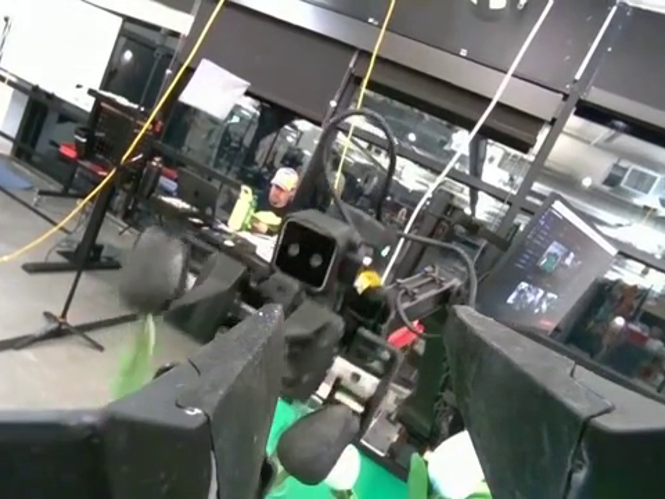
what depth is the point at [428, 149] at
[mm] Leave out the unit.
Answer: 3445
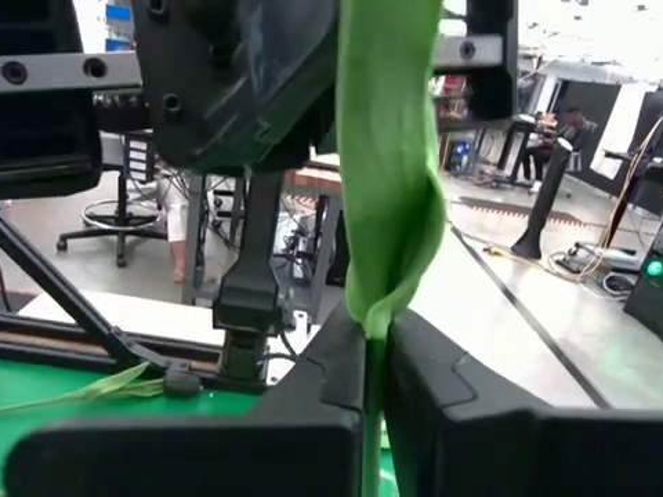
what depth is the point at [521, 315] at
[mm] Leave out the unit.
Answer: 2804
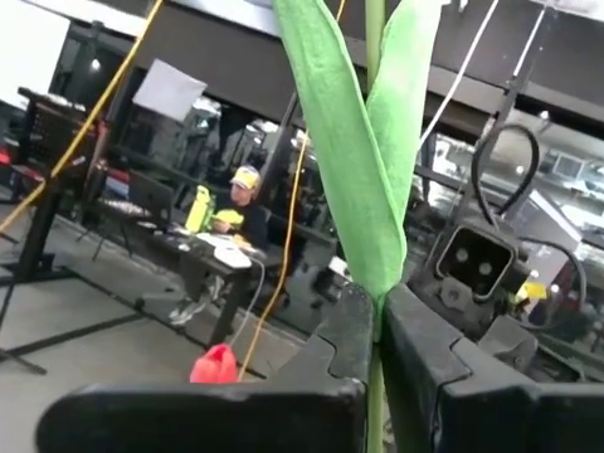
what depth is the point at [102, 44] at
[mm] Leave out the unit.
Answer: 3383
